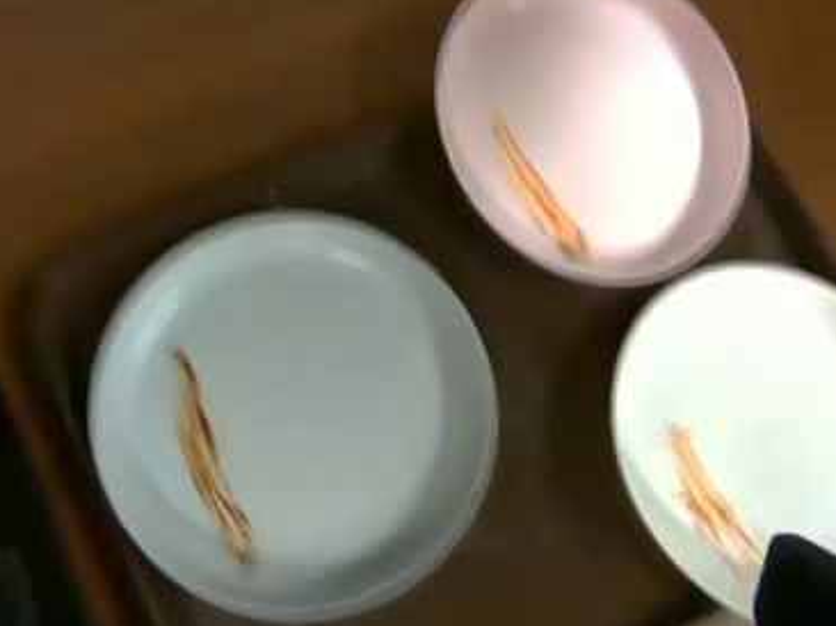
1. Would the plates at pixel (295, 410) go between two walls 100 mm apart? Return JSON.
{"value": false}
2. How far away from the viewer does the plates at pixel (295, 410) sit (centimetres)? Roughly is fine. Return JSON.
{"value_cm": 37}
